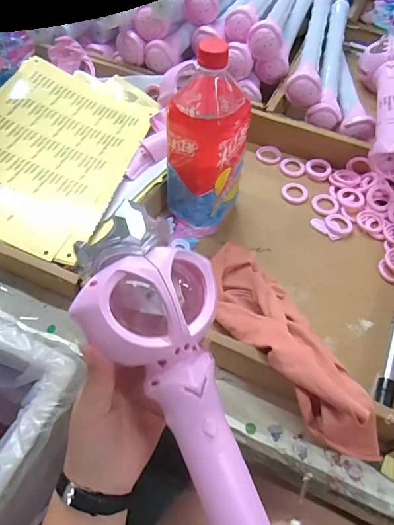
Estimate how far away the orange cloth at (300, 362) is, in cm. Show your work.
Edges: (211, 258), (380, 458)
Real size: about 27.0 cm
Size in pixels = sqrt((380 - 211)^2 + (458 - 258)^2) = 262 px
Focal length: about 410 px
Depth = focal length * real size / size in pixels = 410 * 27.0 / 262 = 42.3 cm
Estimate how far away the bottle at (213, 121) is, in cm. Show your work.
Edges: (208, 38), (208, 228)
Real size: about 22.0 cm
Size in pixels = 228 - 38 = 190 px
Depth = focal length * real size / size in pixels = 410 * 22.0 / 190 = 47.5 cm
